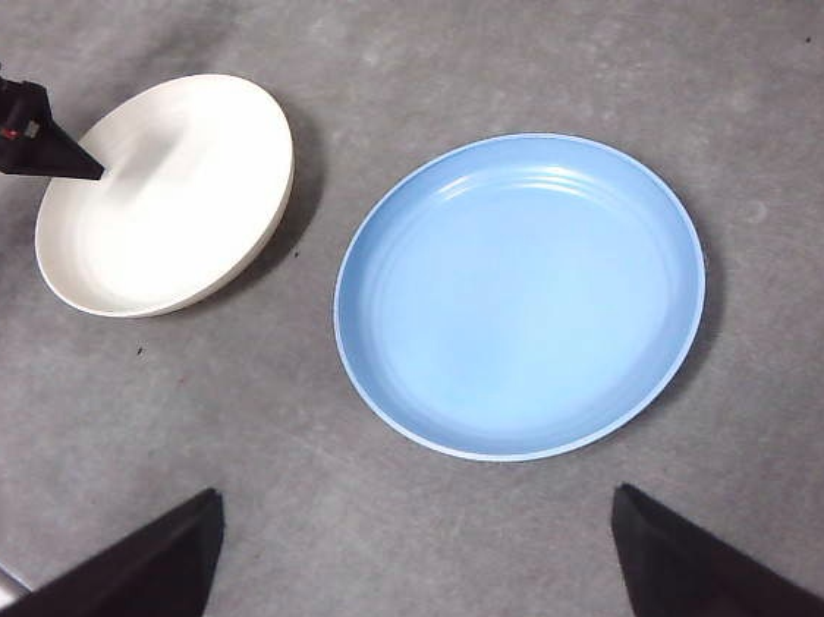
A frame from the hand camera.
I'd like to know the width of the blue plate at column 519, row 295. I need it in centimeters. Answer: ~20cm
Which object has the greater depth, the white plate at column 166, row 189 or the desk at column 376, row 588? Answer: The white plate
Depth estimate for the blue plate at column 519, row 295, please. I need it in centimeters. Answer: ~38cm
